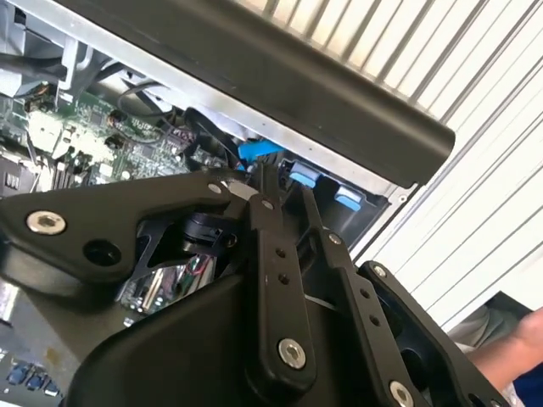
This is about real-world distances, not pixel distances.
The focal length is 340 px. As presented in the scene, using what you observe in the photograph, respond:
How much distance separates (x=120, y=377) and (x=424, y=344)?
0.261 feet

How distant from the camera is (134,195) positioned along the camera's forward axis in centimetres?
8.8

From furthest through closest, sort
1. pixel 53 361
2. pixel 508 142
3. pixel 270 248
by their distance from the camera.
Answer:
pixel 508 142 > pixel 270 248 > pixel 53 361

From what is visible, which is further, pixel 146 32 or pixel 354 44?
pixel 354 44

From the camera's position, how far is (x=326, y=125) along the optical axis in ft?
0.569

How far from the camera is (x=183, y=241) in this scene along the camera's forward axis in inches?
4.16

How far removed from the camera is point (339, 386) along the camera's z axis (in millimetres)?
71

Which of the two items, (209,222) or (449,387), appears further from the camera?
(209,222)

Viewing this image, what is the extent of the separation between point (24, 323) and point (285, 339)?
5.2cm

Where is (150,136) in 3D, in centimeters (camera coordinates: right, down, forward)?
(-12.5, -6.9, 34.9)

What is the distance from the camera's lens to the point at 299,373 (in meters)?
0.062

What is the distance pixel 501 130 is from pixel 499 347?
51.5 centimetres

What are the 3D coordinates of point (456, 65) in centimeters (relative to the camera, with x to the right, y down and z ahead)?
(16.6, -12.2, 29.8)

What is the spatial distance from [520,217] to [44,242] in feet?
1.460

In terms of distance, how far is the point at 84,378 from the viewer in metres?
0.053

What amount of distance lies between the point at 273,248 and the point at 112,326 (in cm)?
4.4

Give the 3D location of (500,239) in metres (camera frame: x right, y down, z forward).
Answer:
(0.269, 0.044, 0.389)

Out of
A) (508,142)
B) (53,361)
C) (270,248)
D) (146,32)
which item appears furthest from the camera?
(508,142)

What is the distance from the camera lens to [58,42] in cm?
23.1

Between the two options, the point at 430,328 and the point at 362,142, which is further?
the point at 362,142

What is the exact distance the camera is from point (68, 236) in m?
0.068

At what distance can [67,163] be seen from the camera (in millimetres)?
362

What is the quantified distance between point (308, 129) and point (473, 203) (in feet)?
0.934
